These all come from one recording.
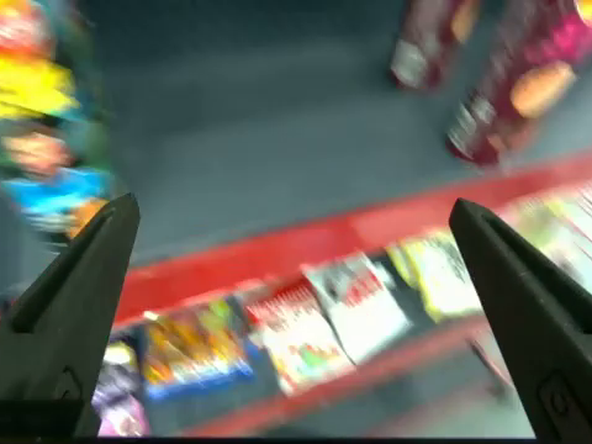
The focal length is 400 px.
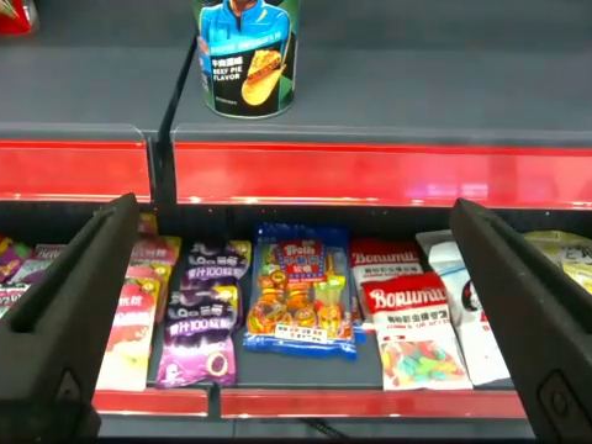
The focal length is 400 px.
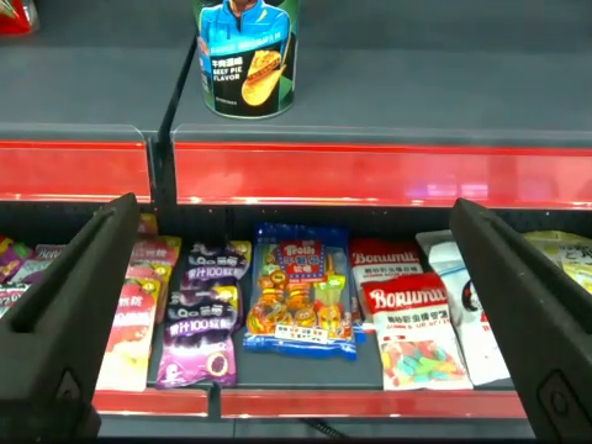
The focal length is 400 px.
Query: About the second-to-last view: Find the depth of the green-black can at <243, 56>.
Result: 9.1 inches
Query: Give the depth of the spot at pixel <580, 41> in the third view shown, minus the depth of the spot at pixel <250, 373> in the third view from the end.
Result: -8.7 inches
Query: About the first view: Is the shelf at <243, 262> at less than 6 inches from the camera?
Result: no
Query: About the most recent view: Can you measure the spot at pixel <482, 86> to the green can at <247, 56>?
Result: 7.3 inches
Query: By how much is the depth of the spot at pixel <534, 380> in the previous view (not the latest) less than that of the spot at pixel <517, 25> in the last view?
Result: 12.5 inches
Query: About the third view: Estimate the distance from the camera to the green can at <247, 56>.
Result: 9.1 inches
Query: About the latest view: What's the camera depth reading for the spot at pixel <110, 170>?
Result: 9.4 inches
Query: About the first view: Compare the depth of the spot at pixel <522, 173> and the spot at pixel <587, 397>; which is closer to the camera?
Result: the spot at pixel <587, 397>
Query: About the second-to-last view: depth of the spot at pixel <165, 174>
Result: 9.7 inches
